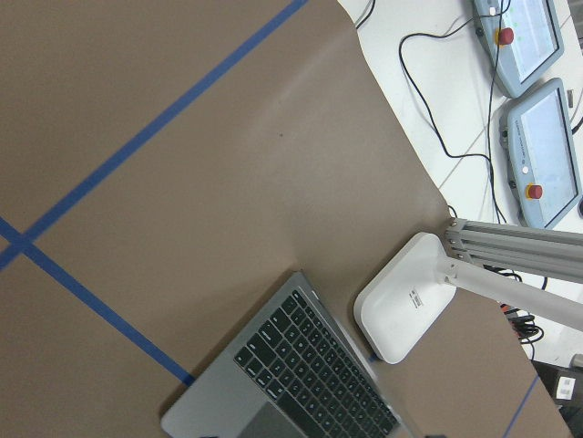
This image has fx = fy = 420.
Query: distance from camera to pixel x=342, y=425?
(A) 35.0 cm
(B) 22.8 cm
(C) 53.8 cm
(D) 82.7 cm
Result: C
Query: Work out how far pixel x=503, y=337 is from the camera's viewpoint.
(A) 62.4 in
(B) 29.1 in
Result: B
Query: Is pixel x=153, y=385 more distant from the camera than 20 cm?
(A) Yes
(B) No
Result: A
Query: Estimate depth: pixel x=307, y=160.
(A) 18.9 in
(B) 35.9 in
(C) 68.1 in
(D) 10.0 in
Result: A
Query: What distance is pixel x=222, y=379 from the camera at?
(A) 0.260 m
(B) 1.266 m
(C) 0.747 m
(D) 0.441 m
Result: D
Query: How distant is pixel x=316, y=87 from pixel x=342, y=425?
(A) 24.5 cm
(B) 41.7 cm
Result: B
